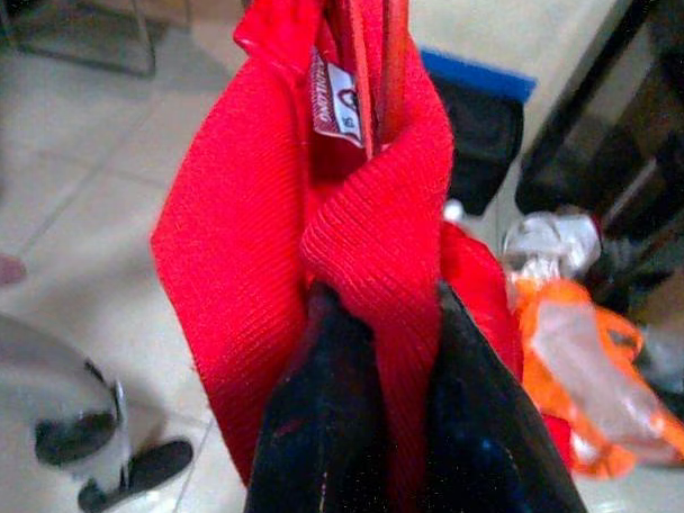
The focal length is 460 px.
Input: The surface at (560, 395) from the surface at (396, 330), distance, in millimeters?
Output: Roughly 755 mm.
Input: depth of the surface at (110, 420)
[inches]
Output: Its depth is about 22.3 in.
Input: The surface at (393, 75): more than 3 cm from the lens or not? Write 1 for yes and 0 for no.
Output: 1
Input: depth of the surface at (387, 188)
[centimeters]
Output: That's 6.8 cm.
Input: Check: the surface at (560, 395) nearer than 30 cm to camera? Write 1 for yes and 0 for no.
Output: 0
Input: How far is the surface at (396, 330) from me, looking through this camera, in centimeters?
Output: About 6.2 cm.
